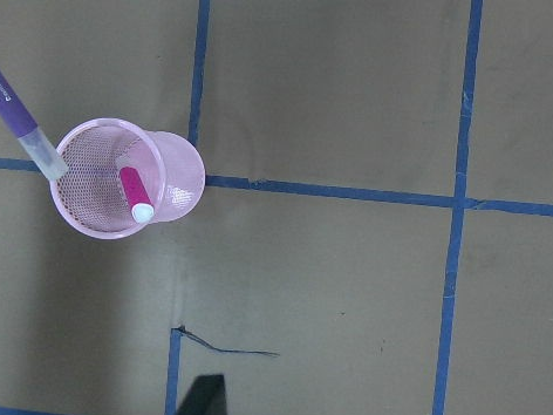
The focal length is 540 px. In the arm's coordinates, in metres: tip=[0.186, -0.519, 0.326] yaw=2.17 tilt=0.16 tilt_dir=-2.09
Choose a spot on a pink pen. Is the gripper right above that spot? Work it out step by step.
Pink pen: pixel (138, 199)
Where the gripper would land: (389, 263)
Offset right in the image: about -0.179 m
Offset up in the image: about 0.061 m
Image right, in the arm's axes = (cos(yaw), sin(yaw)) = (cos(2.17), sin(2.17)) = (-0.564, 0.826)
Image up, in the arm's axes = (-sin(yaw), cos(yaw)) = (-0.826, -0.564)
Move = offset right * image right + offset up * image up = -0.179 * (-0.564, 0.826) + 0.061 * (-0.826, -0.564) = (0.051, -0.182) m
Goal = tip + move = (0.186, -0.519) + (0.051, -0.182) = (0.237, -0.701) m
Length of the move = sqrt(0.051^2 + (-0.182)^2) = 0.189 m
Lined up (within 0.02 m)? 0.189 >= 0.02, so no
